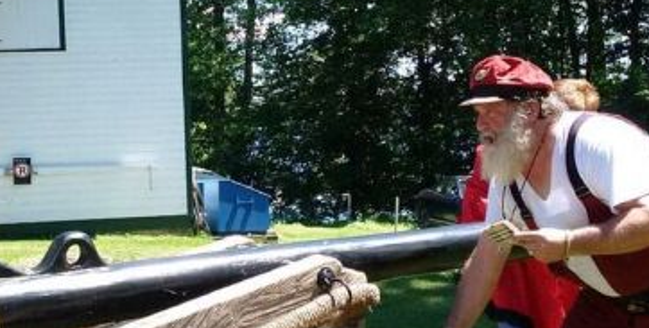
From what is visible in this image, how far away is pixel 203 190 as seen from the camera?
20.4 metres

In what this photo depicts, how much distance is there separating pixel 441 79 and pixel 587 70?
3771 mm

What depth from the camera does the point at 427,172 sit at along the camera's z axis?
1238 inches

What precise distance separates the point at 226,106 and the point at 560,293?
31.2m

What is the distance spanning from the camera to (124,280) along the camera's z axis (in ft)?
12.1

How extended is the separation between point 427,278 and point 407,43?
1767cm

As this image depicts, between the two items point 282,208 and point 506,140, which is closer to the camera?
point 506,140

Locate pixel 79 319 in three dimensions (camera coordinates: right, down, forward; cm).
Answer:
(-78, 50, 359)

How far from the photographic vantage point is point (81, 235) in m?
4.35

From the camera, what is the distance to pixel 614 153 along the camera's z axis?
3.36 metres

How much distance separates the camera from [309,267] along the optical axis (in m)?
3.97

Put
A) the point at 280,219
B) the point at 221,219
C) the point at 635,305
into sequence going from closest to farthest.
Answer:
the point at 635,305
the point at 221,219
the point at 280,219

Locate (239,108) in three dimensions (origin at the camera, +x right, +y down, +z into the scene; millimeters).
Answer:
(-2612, -1702, 34712)

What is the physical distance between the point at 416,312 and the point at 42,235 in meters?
10.3

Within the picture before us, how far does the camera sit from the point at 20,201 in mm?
19205

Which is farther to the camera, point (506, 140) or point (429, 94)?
point (429, 94)

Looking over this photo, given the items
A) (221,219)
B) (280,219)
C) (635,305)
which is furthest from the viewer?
(280,219)

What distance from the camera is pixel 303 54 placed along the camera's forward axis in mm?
33481

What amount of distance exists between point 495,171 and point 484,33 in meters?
26.0

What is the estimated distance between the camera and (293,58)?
111 feet

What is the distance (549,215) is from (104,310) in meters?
1.44

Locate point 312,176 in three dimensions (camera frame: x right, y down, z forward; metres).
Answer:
(-0.34, 0.35, 32.30)

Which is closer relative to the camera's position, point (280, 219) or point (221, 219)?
point (221, 219)
